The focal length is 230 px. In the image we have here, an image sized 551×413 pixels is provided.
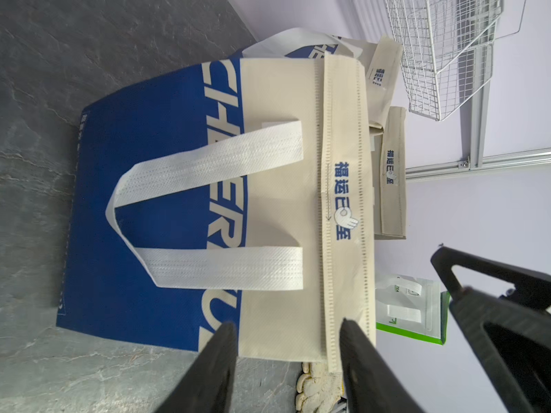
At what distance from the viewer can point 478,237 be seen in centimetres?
68.0

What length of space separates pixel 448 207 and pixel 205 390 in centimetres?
90.8

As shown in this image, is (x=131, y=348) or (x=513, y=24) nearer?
(x=131, y=348)

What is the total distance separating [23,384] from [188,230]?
209mm

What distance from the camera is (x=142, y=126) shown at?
0.587 ft

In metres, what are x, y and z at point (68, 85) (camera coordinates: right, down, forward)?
(-0.211, -0.116, 0.243)

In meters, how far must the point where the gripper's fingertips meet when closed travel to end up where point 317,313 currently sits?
0.060

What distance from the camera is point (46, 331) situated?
0.730 feet

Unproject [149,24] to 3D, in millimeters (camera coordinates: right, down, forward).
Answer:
(-166, -227, 312)

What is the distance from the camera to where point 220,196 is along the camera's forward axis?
6.29 inches

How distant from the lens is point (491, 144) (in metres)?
0.653

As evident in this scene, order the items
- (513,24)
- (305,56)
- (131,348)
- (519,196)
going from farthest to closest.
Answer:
(519,196) → (513,24) → (131,348) → (305,56)

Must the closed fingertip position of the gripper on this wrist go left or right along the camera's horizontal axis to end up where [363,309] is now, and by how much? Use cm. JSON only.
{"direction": "right", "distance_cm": 5.3}

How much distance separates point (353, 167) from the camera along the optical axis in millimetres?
157

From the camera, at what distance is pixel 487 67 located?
0.422m

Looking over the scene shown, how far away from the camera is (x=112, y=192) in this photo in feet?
0.612

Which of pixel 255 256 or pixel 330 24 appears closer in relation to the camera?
pixel 255 256

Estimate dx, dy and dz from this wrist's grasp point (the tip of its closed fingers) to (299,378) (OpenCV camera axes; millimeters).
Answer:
(51, 318, 438)

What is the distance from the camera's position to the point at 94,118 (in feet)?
0.680

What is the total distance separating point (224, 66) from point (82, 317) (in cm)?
22.0

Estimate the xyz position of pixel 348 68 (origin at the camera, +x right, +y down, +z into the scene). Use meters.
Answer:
(0.051, -0.090, 0.159)

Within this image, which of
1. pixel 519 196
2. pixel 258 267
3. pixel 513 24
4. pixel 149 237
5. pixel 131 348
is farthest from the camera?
pixel 519 196

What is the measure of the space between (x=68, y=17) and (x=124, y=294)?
27.3 cm

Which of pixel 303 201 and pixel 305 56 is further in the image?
pixel 305 56

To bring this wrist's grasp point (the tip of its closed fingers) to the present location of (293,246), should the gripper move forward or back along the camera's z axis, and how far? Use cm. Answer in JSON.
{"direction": "forward", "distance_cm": 5.8}

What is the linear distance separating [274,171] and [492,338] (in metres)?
0.137

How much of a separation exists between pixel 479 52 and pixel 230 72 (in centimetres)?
52.1
